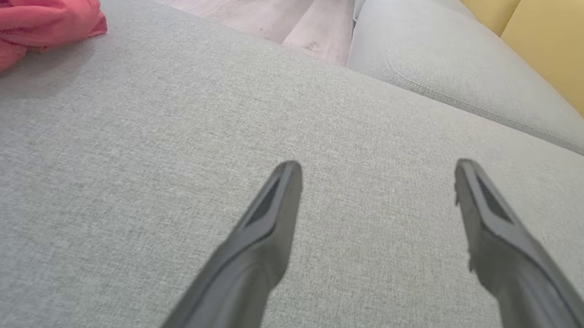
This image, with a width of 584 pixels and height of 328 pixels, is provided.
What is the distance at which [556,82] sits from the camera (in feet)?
3.324

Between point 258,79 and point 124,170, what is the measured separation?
16.5cm

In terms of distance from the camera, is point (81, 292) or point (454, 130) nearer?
point (81, 292)

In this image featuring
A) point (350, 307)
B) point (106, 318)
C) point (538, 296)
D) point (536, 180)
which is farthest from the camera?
point (536, 180)

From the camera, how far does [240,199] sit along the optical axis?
0.248 m

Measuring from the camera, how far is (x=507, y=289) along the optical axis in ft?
0.228

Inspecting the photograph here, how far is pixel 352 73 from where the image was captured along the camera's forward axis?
0.482 m

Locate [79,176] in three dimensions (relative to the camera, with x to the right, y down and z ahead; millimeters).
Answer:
(-113, 6, 236)

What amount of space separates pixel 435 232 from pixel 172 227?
0.548 feet

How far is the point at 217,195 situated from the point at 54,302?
90mm

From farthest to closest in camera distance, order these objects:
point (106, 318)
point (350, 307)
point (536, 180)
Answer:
1. point (536, 180)
2. point (350, 307)
3. point (106, 318)

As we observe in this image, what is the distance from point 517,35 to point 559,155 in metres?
1.174

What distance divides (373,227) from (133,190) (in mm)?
143

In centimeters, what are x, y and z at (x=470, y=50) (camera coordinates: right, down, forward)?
(43.0, -27.6, 85.7)

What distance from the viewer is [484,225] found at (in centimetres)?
7.5

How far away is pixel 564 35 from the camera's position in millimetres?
1041

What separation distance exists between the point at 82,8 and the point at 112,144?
112 millimetres

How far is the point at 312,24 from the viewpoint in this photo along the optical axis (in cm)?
188.6

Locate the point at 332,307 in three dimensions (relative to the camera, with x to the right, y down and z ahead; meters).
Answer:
(0.022, 0.077, 0.208)

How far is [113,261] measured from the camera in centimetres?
20.5

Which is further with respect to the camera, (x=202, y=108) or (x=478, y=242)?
(x=202, y=108)

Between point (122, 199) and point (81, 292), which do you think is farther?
point (122, 199)

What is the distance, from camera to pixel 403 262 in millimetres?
236
